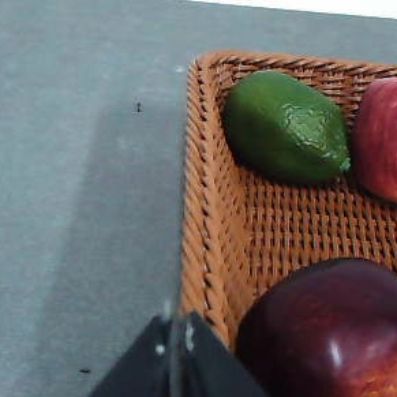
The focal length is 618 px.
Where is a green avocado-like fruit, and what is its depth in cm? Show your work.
Location: (285, 127)
Opposite edges: (225, 100), (350, 162)
Apparent size = sqrt((350 - 225)**2 + (162 - 100)**2) = 140 px
Physical size ~ 8.1 cm
Depth = focal length * physical size / apparent size = 618 * 8.1 / 140 = 35.8 cm
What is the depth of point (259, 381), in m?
0.208
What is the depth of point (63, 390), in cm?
24.9
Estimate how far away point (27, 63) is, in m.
0.520
